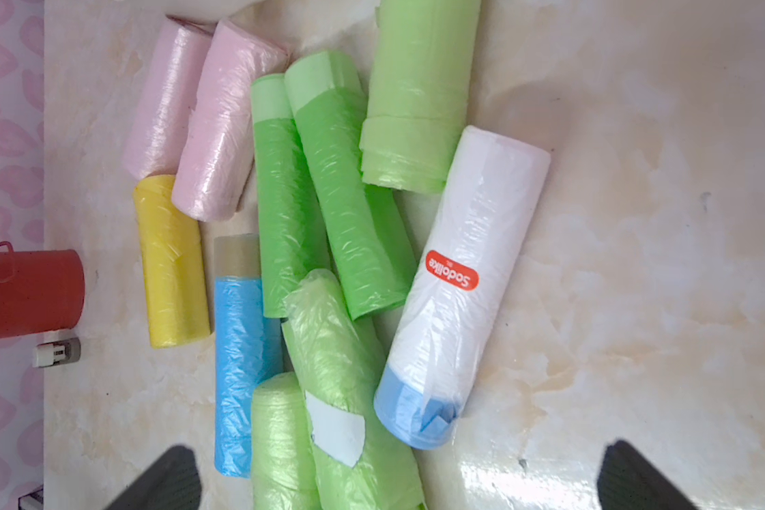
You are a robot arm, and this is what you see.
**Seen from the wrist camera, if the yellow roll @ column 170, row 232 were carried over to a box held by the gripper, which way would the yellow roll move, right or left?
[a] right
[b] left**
[a]

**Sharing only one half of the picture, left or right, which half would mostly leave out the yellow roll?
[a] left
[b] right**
[b]

